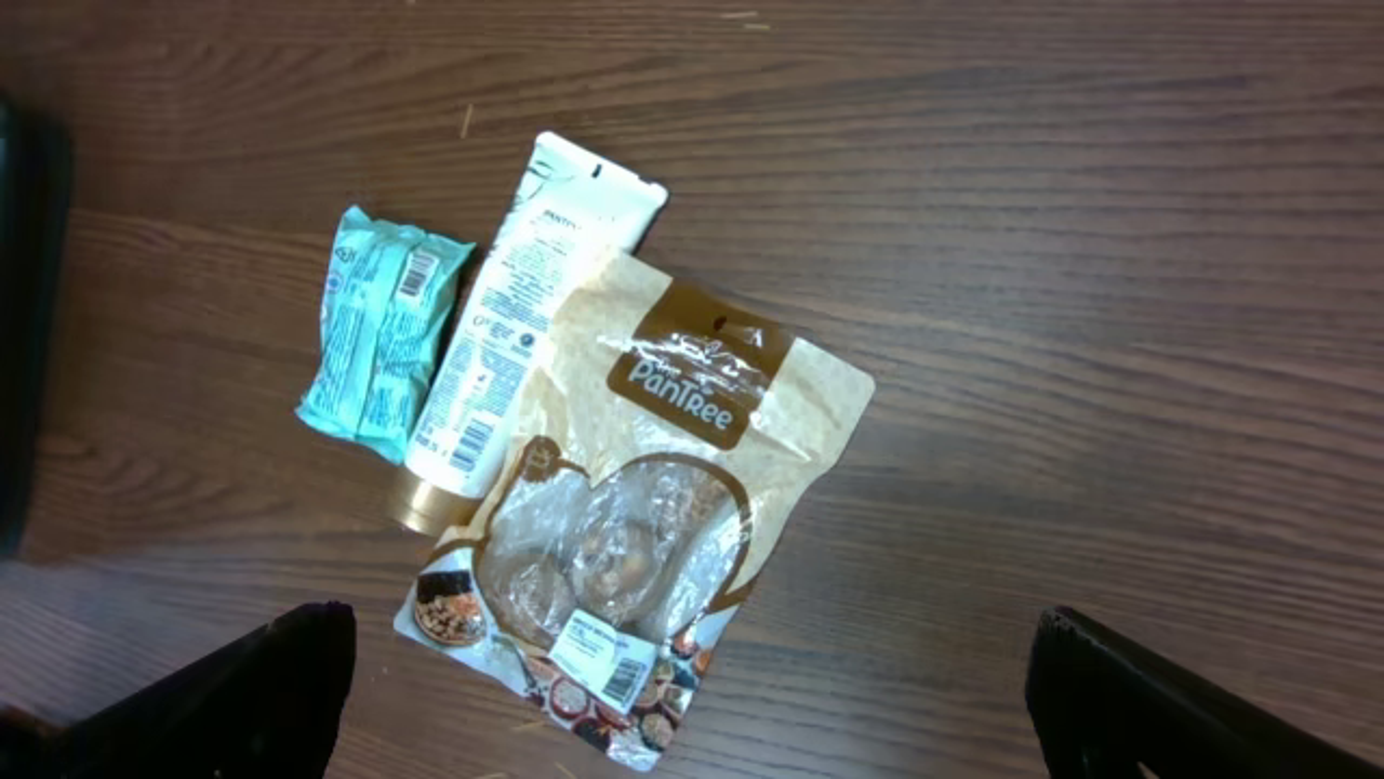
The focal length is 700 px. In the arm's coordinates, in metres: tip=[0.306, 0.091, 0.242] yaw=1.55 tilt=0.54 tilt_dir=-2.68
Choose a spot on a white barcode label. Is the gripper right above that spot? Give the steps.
White barcode label: pixel (608, 658)
Spot straight below the gripper: (830, 481)
Gap right in the picture ≈ -0.104 m
Gap up in the picture ≈ -0.086 m
Picture right, in the arm's axes = (cos(yaw), sin(yaw)) = (cos(1.55), sin(1.55)) = (0.021, 1.000)
Picture up, in the arm's axes = (-sin(yaw), cos(yaw)) = (-1.000, 0.021)
Move = gap right × picture right + gap up × picture up = -0.104 × (0.021, 1.000) + (-0.086) × (-1.000, 0.021) = (0.084, -0.106) m
New position = tip + move = (0.306, 0.091) + (0.084, -0.106) = (0.390, -0.015) m
Length of the move = √(0.084² + (-0.106)²) = 0.135 m
Lined up (within 0.02 m)? 0.135 ≥ 0.02, so no
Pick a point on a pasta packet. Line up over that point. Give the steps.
Pasta packet: pixel (688, 412)
Spot straight below the gripper: (830, 481)
Gap right in the picture ≈ -0.064 m
Gap up in the picture ≈ 0.033 m
Picture right, in the arm's axes = (cos(yaw), sin(yaw)) = (cos(1.55), sin(1.55)) = (0.021, 1.000)
Picture up, in the arm's axes = (-sin(yaw), cos(yaw)) = (-1.000, 0.021)
Move = gap right × picture right + gap up × picture up = -0.064 × (0.021, 1.000) + 0.033 × (-1.000, 0.021) = (-0.034, -0.063) m
New position = tip + move = (0.306, 0.091) + (-0.034, -0.063) = (0.272, 0.028) m
Length of the move = √((-0.034)² + (-0.063)²) = 0.072 m
Lined up to begin with (within 0.02 m)? 0.072 ≥ 0.02, so no
